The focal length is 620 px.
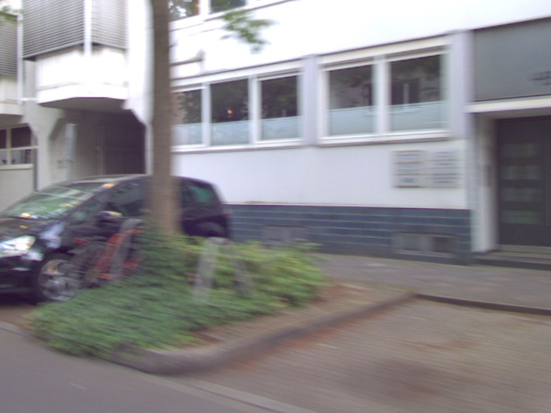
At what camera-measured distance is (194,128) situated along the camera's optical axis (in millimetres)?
13789

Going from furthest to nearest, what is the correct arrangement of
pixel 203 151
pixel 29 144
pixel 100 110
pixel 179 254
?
1. pixel 29 144
2. pixel 100 110
3. pixel 203 151
4. pixel 179 254

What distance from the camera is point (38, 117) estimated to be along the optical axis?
1717 centimetres

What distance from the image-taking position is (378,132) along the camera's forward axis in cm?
1115

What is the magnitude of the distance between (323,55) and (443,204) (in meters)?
3.49

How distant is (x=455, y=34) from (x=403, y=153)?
2.06 metres

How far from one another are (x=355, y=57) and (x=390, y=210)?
277cm

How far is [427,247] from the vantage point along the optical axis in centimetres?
1075

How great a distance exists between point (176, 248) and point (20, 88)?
1366cm

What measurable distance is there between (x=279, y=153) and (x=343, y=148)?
1.44 metres

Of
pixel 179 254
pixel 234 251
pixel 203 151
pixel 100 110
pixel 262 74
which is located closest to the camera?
pixel 179 254

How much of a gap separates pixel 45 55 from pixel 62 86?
1111mm

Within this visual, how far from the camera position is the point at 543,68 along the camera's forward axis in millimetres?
9643

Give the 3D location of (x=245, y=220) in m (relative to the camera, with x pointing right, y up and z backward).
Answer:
(-0.65, -0.29, -12.81)

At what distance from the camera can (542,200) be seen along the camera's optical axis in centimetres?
1068

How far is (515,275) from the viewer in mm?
9553

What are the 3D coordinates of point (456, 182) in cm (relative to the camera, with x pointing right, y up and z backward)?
(288, 39, -1039)

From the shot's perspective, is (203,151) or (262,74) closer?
(262,74)

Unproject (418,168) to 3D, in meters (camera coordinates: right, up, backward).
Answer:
(2.37, 0.63, -10.70)

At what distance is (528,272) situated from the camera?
9.72m

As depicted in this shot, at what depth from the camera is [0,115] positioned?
1710 cm

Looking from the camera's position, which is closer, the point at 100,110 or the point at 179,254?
the point at 179,254

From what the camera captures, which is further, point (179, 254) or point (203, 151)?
point (203, 151)
